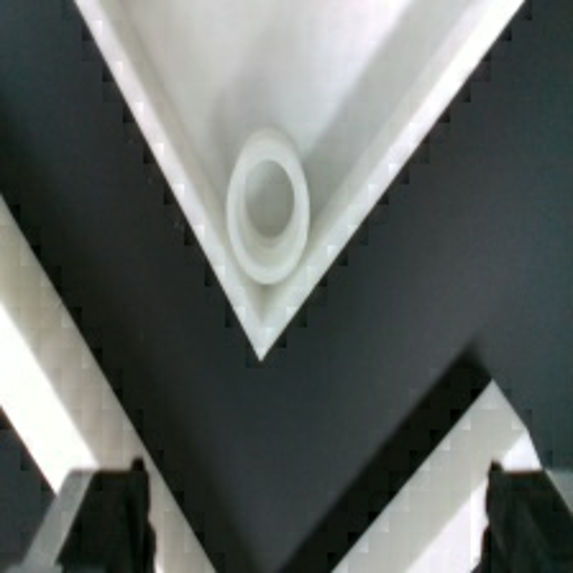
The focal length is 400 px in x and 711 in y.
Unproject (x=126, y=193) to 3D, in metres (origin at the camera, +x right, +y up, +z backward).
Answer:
(-0.074, 0.022, -0.182)

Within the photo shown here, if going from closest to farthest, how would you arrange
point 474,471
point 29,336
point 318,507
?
point 29,336
point 474,471
point 318,507

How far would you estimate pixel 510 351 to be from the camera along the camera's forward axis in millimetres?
202

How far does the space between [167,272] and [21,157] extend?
0.223 feet

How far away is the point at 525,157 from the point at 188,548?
0.625 feet

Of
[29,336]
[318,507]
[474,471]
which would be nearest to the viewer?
[29,336]

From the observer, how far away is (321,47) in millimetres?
175

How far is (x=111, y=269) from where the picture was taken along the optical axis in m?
0.187

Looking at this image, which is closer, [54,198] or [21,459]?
[54,198]

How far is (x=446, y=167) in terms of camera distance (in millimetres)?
186

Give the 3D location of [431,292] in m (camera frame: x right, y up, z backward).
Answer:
(0.067, -0.003, -0.194)

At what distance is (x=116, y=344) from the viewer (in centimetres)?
19.3

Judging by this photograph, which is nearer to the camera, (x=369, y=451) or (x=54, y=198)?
(x=54, y=198)

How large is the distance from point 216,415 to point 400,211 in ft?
0.344

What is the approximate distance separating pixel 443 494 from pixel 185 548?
12.4 cm

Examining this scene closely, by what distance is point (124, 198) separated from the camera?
18.2 centimetres

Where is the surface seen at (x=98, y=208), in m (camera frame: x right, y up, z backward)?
(-0.086, 0.019, -0.183)

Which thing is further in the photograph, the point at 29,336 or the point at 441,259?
the point at 441,259

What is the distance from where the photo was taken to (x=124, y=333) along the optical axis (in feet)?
0.631

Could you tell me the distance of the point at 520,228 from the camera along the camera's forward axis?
194 millimetres

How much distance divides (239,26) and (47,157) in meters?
0.090

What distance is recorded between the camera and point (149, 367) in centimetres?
19.5

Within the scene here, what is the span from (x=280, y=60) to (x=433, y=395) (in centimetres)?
11.8
